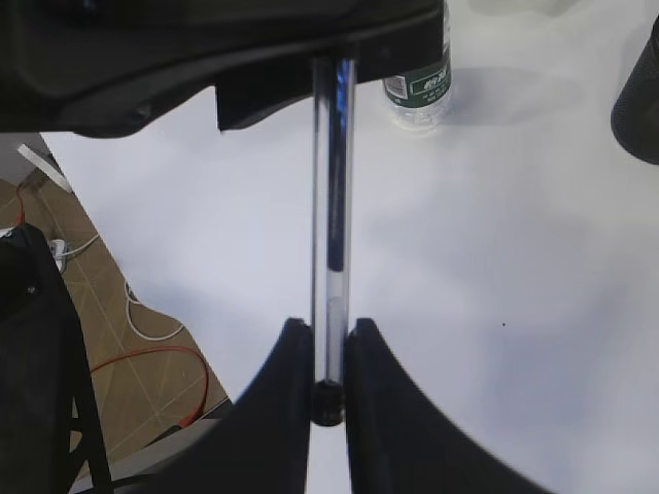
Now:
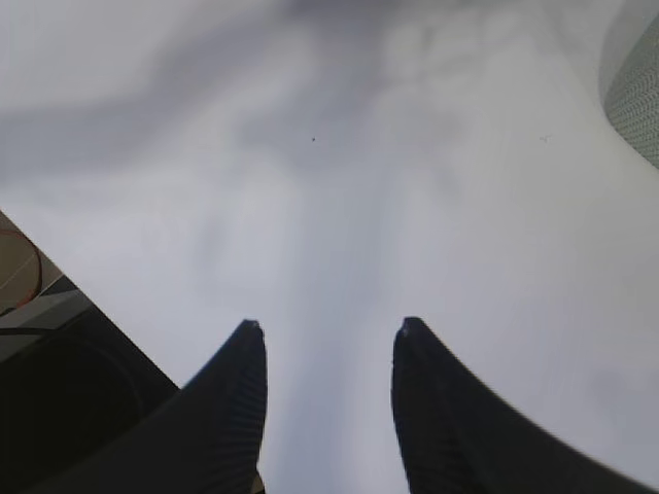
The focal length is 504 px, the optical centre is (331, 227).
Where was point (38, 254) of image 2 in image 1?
[207, 373]
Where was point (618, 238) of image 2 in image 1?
out of view
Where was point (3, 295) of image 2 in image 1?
[172, 408]
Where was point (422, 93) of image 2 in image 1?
[628, 283]
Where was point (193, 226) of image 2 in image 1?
hidden
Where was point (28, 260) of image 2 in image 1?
[199, 378]
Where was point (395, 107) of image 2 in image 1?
[596, 296]
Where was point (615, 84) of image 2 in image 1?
out of view
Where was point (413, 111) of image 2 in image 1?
[617, 302]
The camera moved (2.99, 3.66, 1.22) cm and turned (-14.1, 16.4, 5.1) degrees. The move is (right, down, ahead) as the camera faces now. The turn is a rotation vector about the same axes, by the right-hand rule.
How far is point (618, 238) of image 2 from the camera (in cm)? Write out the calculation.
In image 1: out of view, so can't triangulate
Depth ≈ 40.5 cm
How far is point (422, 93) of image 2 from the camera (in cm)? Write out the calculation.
In image 1: (628, 283)
Lens distortion: small
Without the rotation = (628, 283) rotated by (14.1, -16.4, -5.1) degrees = (457, 140)
Parallax in y = 140 - 93 = 47 px
Pixels from centre = 140 - 227 = -87 px
Depth = (focal length · move down - pixels from centre · move ahead) / parallax = (504 · 3.66 - (-87) · 1.22) / 47 = (1844.64 - (-106.14)) / 47 = 1950.78 / 47 = 41.5 cm
